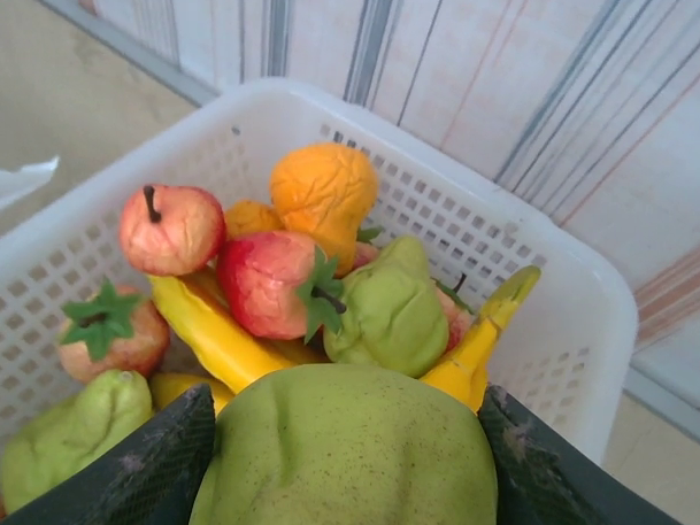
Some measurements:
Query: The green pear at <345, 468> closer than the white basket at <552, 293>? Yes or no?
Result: yes
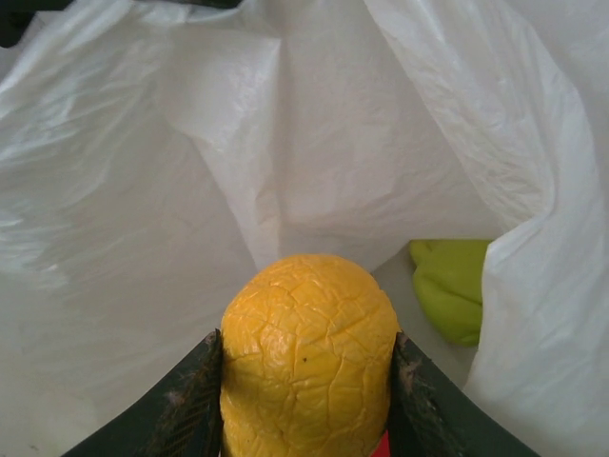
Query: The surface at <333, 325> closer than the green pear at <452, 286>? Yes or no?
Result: yes
